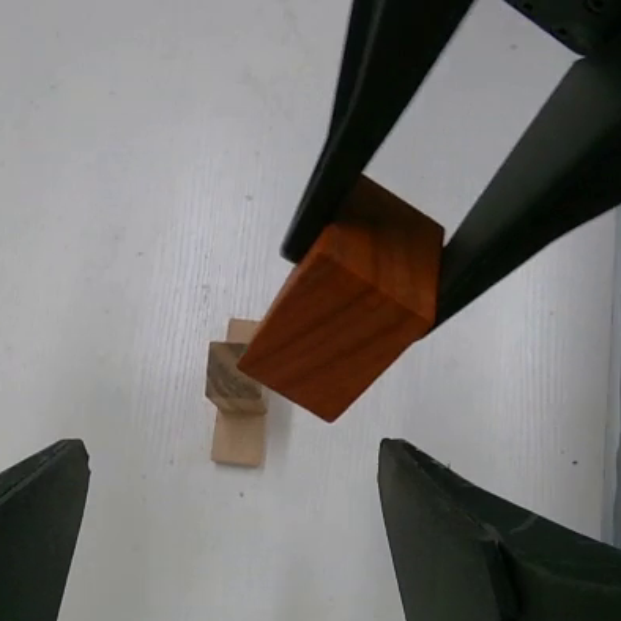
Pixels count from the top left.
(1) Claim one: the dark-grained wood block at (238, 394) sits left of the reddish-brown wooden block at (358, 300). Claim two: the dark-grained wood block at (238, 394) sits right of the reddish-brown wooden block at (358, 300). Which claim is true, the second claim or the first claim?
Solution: The first claim
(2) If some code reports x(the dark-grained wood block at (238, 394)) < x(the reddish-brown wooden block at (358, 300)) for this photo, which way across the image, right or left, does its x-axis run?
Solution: Right
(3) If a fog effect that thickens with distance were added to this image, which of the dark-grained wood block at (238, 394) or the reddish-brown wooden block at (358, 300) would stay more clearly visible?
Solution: The reddish-brown wooden block
